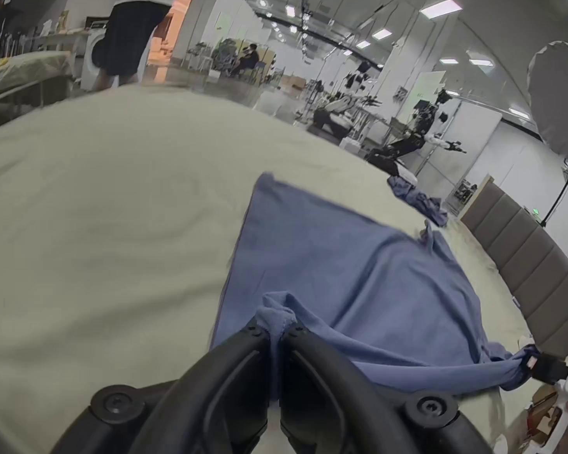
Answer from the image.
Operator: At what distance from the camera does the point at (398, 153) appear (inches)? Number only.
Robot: 96.1
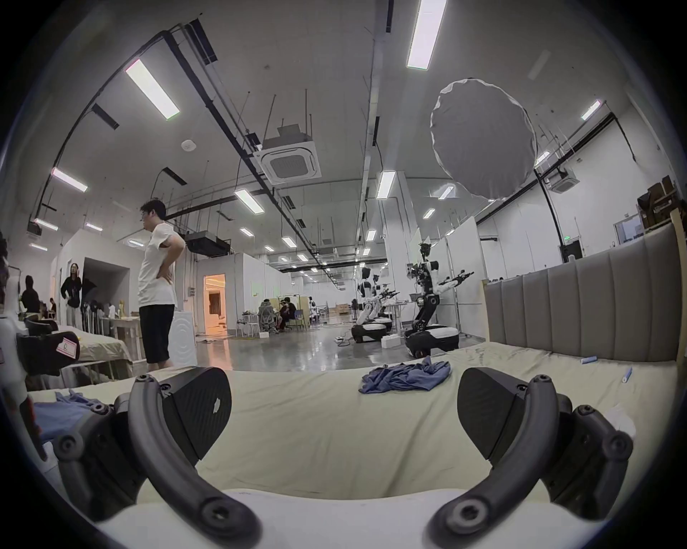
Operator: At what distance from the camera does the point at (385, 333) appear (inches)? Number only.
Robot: 153.1
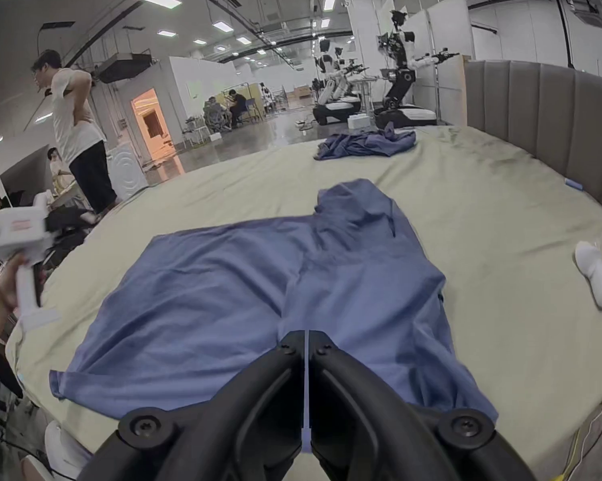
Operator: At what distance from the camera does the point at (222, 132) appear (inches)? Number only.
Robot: 229.8
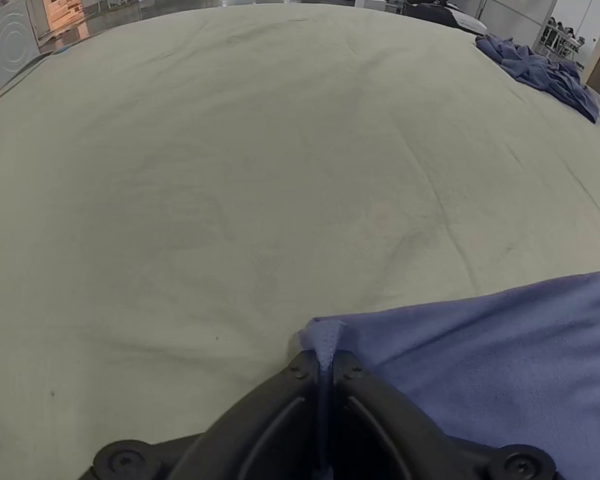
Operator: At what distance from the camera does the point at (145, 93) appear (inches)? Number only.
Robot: 8.5
